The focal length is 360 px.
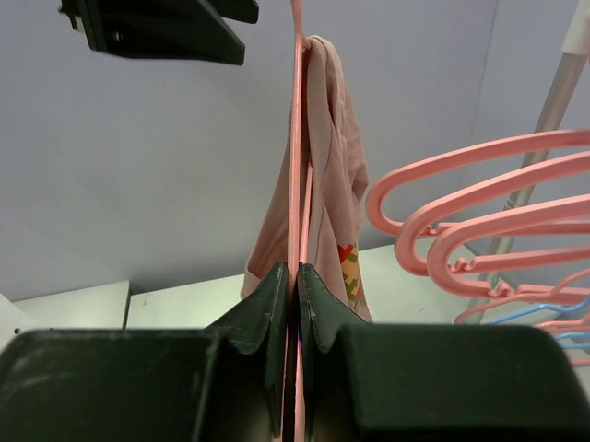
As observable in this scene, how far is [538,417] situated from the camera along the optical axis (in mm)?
29

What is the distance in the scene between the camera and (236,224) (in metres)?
0.719

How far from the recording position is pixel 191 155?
626 mm

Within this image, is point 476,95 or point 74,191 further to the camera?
point 476,95

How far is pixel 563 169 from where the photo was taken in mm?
279

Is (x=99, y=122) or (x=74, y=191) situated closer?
(x=99, y=122)

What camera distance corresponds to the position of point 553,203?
250 millimetres

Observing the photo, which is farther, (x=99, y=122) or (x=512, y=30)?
(x=512, y=30)

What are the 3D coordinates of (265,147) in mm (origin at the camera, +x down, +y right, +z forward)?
(-129, -48, 655)

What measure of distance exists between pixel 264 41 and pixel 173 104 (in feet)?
0.569

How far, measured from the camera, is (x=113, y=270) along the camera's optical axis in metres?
0.700

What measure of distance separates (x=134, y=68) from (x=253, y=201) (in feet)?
0.984

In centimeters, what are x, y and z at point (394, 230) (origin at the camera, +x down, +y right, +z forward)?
(1.1, 10.5, 37.4)

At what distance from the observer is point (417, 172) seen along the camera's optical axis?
33.6 cm

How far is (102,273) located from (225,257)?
23.6cm

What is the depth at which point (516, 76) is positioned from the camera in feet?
2.043

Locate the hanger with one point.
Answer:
[297, 110]

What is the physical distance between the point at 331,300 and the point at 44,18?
1.921 ft
